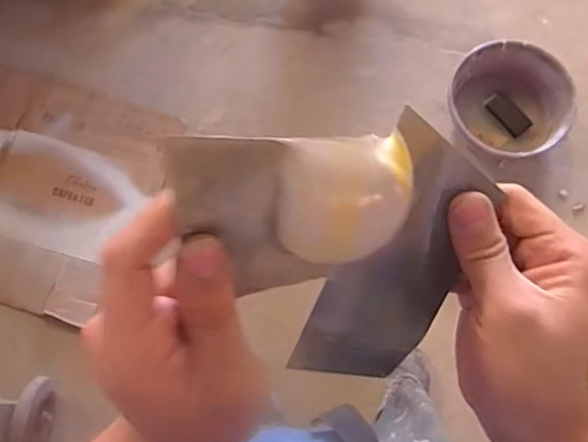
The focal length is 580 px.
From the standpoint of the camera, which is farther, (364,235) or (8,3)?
(8,3)

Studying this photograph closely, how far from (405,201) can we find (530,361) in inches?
3.62

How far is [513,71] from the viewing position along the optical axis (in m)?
1.710

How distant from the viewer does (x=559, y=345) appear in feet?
0.880

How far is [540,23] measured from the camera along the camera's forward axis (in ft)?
6.295

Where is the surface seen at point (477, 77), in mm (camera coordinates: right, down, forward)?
(544, -426, 1737)

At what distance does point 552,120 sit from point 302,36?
0.810m

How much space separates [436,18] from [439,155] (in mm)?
1723

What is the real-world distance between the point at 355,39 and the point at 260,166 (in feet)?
5.636

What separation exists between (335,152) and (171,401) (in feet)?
0.396

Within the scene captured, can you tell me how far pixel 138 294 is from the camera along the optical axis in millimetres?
218

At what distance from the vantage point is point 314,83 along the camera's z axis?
1844 millimetres

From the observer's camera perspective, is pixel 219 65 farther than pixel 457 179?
Yes

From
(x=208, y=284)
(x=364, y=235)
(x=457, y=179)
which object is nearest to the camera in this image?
(x=208, y=284)

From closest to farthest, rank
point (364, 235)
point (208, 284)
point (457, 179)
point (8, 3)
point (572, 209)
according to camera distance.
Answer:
point (208, 284)
point (364, 235)
point (457, 179)
point (572, 209)
point (8, 3)

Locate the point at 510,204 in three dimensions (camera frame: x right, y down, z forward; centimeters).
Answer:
(11.0, -0.8, 29.6)

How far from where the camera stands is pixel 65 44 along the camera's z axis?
1.981 m

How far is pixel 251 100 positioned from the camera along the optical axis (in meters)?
1.810

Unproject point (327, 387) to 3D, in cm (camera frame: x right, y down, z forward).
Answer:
(8.9, 44.3, 155.7)

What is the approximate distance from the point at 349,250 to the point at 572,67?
198.1cm

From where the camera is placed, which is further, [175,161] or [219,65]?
[219,65]

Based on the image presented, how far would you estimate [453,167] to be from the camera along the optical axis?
283 mm

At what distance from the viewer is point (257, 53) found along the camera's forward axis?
187.9cm
